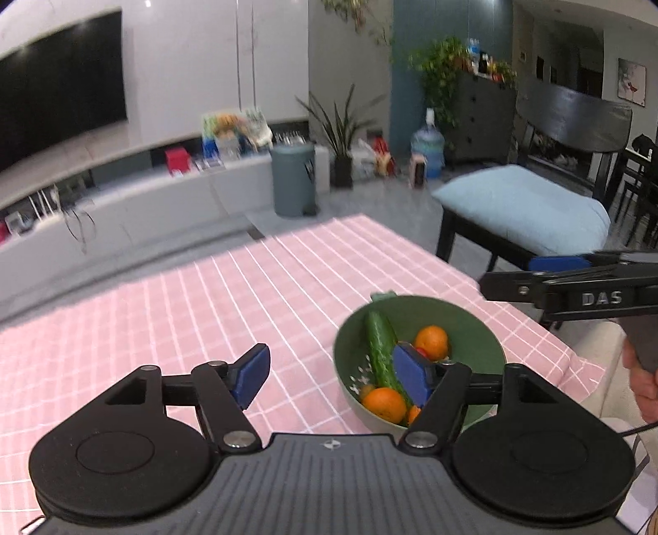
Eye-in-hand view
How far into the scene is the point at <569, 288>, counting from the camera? ~124 millimeters
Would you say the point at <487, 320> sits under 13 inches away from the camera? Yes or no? No
